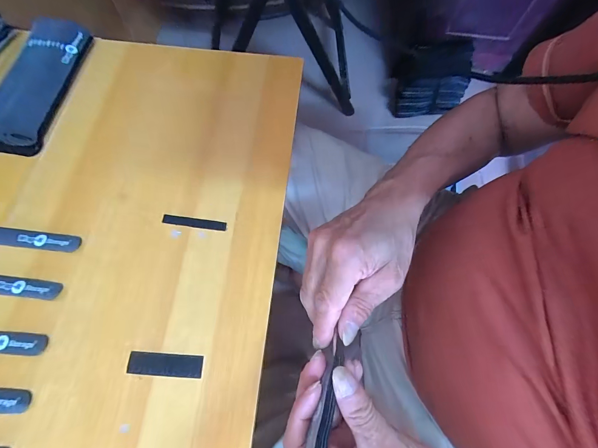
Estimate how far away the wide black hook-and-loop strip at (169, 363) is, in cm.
28.3
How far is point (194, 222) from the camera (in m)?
0.33
